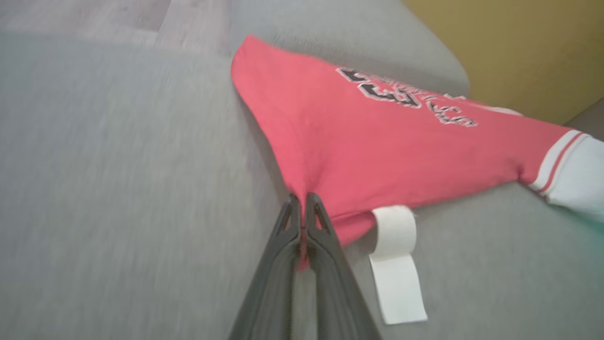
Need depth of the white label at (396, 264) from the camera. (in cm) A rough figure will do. 13 centimeters from the camera.
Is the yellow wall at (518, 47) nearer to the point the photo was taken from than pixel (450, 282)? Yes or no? no
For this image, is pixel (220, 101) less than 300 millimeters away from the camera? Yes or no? yes
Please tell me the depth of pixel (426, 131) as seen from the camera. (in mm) The camera is 216 millimeters from pixel (426, 131).
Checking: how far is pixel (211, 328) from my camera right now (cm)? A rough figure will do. 9 centimeters.
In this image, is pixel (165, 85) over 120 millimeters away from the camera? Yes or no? yes
